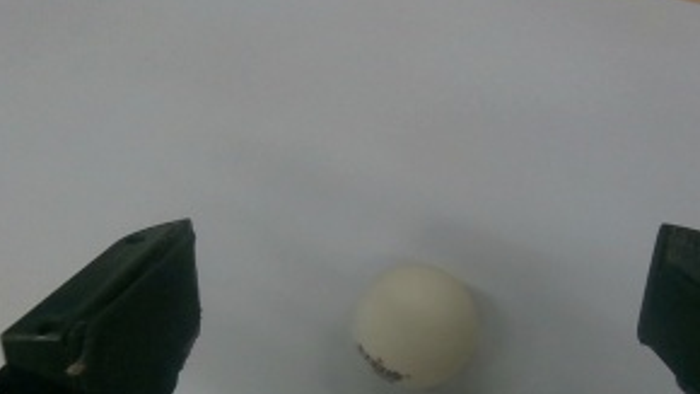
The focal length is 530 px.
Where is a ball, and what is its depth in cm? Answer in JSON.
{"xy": [413, 329], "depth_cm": 15.5}
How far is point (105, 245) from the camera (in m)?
0.213
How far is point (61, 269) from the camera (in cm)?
20.9
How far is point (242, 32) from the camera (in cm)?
27.2
